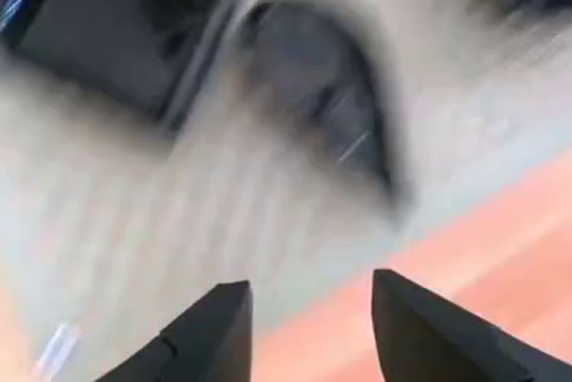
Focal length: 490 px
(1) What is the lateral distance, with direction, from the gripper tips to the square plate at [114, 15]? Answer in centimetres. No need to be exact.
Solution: Left by 6cm
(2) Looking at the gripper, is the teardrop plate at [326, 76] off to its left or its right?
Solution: Right
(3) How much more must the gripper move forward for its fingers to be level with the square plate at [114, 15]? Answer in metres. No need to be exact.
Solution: 0.06m
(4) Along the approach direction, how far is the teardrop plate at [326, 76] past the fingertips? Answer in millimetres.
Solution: 95mm
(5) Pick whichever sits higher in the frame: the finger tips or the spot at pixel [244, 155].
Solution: The spot at pixel [244, 155]
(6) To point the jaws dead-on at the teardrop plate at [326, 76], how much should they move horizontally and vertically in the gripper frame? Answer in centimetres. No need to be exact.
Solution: Right by 1cm; up by 4cm
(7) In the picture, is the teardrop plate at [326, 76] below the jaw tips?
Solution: No
